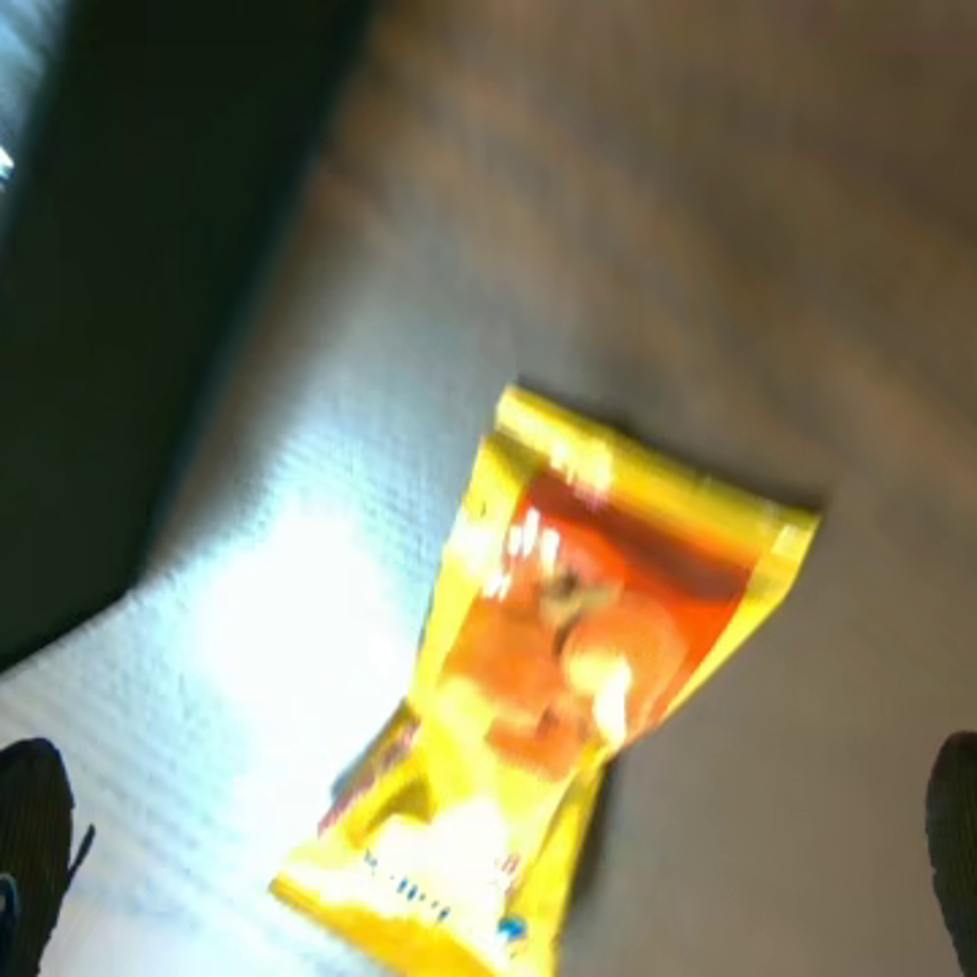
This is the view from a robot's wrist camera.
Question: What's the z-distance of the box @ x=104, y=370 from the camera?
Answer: 15.2 centimetres.

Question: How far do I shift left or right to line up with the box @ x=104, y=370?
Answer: 6.6 centimetres left.

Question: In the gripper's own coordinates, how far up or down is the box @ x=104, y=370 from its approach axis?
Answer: 2.6 centimetres up.

